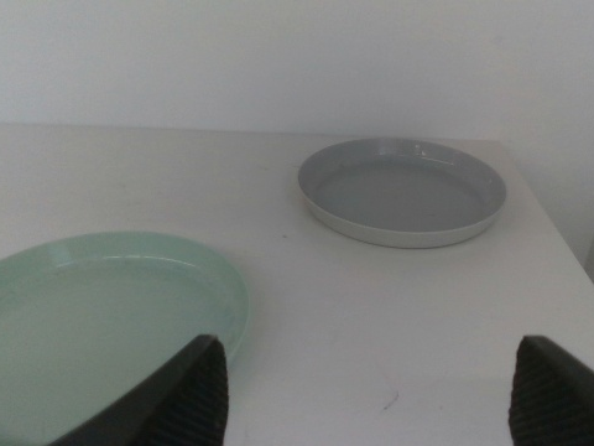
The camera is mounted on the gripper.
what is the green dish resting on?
It's resting on the pale tabletop.
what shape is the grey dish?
It's round and shallow with a low raised rim.
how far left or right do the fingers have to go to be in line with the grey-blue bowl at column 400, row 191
Right: 1.7 inches.
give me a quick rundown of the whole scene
Two empty shallow round dishes sit on a pale tabletop, a light green one at the left and a grey one further back on the right. There's a plain white wall behind the table. Two dark gripper fingers poke in at the bottom of the frame.
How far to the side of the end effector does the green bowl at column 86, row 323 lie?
Left: 6.5 inches.
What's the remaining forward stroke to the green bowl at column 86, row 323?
7.9 inches.
